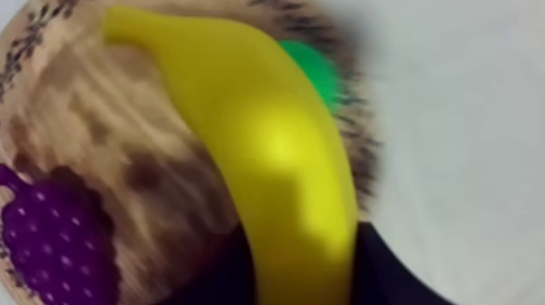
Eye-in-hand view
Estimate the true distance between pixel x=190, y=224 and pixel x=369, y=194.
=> 127 millimetres
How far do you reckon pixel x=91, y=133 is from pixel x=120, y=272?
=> 98 millimetres
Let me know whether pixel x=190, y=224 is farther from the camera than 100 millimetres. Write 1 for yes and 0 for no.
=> 1
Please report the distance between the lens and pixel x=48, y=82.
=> 264 millimetres
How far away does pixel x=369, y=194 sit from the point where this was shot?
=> 293 millimetres
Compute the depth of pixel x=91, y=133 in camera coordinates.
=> 273 millimetres
